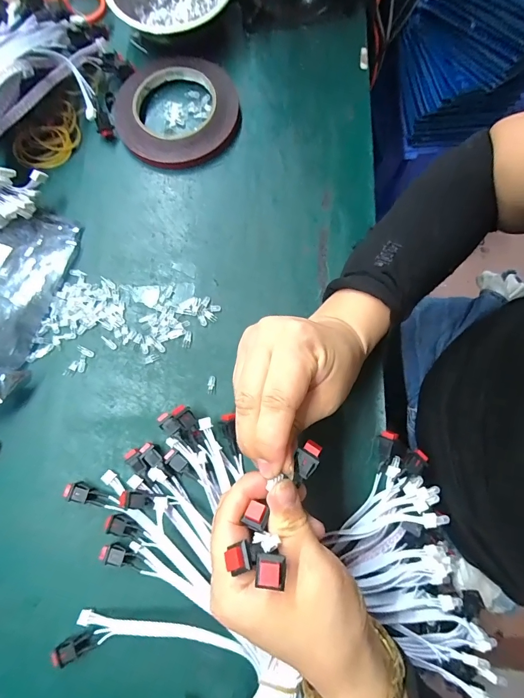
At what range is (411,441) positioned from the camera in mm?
390

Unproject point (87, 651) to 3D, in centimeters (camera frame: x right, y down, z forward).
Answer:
(-12.4, 21.5, 25.1)

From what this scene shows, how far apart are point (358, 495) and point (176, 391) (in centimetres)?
17.0

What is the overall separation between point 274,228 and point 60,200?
0.682 ft

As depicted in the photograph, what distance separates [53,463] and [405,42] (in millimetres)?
854

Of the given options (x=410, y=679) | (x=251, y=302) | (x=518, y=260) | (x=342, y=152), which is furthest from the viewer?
(x=518, y=260)

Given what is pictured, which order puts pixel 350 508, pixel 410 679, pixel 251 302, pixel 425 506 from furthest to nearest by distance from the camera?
1. pixel 251 302
2. pixel 350 508
3. pixel 425 506
4. pixel 410 679

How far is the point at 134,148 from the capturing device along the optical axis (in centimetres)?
34.5

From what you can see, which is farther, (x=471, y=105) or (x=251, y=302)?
(x=471, y=105)

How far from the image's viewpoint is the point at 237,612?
0.564 ft

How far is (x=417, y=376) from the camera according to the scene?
1.362ft

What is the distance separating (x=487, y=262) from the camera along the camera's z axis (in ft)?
1.590

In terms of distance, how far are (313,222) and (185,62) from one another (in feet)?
0.713

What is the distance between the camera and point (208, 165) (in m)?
0.351

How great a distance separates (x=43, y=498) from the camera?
0.281 m

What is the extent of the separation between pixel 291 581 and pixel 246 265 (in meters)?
0.244

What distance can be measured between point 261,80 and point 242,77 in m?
0.020

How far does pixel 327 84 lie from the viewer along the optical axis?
0.369 meters

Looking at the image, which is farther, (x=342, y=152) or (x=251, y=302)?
(x=342, y=152)

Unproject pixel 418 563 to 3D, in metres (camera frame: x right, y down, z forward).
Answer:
(0.115, 0.158, 0.259)

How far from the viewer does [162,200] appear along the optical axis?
1.121 ft

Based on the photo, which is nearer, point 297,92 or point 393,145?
point 297,92

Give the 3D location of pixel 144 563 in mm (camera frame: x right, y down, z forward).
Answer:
(-87, 160, 263)
